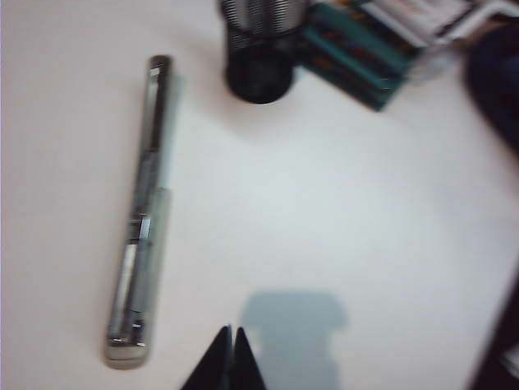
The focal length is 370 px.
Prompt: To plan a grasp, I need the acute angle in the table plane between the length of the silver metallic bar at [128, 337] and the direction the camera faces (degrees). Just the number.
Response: 2

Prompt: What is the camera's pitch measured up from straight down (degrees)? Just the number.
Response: 22

